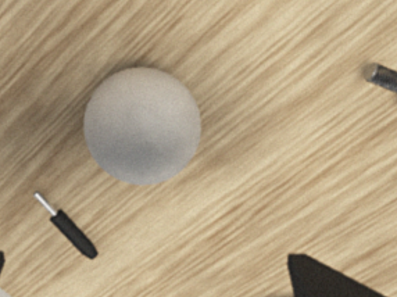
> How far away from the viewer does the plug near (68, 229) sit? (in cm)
roughly 27.3 centimetres
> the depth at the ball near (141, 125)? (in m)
roughly 0.201 metres
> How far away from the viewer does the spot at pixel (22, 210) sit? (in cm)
roughly 27.8 centimetres
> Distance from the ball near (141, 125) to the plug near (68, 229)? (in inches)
roughly 4.2 inches
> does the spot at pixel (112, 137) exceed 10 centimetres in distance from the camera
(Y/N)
Y
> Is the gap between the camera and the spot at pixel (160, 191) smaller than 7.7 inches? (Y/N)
N
